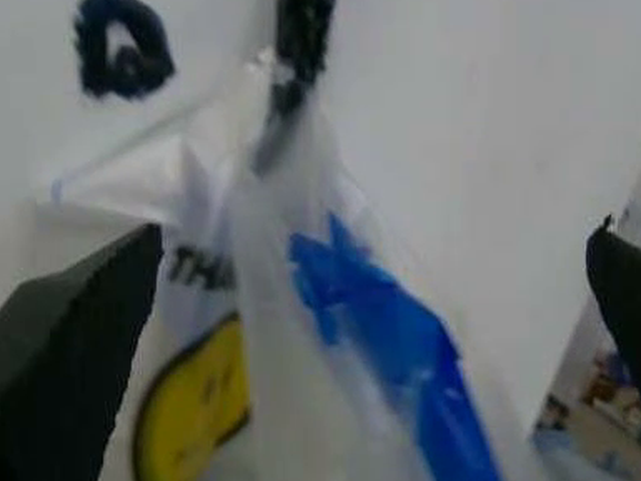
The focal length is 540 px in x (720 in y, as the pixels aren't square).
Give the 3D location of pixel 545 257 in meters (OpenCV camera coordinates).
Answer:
(0.262, 0.015, 0.620)

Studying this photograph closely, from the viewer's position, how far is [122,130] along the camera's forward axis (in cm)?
35.1

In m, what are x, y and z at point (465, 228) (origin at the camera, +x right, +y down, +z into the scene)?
(0.147, -0.008, 0.539)

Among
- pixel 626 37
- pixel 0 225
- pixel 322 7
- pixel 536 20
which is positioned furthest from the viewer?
pixel 626 37

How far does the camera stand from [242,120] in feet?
1.145

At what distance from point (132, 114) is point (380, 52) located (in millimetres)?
196

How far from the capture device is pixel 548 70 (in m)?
0.536

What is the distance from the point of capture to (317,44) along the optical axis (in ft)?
1.227

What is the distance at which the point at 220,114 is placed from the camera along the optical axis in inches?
13.82

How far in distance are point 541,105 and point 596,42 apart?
8.5 centimetres

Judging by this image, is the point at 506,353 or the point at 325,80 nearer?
the point at 325,80

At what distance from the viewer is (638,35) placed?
1.938ft

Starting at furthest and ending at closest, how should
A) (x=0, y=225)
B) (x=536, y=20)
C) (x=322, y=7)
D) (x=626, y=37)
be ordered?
(x=626, y=37) > (x=536, y=20) > (x=322, y=7) > (x=0, y=225)

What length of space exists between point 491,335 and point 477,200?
138 mm

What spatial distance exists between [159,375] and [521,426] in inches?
20.93

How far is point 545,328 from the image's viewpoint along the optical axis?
66.2 cm

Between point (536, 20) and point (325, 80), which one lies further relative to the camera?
point (536, 20)

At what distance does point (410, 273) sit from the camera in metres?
0.519

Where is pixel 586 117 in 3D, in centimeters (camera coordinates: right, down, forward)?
(29.3, -10.1, 58.5)

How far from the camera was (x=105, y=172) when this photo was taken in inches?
13.50

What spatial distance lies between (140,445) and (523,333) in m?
0.473

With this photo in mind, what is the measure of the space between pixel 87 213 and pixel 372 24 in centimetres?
23.5
